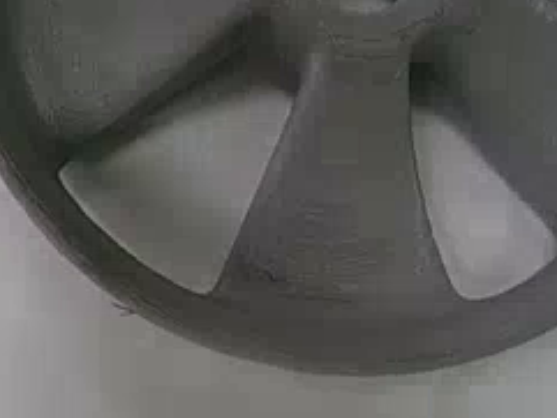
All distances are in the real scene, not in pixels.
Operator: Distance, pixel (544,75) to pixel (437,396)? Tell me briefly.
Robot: 136 millimetres
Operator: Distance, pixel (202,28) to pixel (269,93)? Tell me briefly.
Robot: 42 millimetres
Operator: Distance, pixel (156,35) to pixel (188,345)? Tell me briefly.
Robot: 125 millimetres
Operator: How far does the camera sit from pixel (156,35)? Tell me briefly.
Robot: 189 millimetres from the camera.
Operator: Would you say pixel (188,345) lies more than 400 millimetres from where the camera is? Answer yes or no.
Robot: No
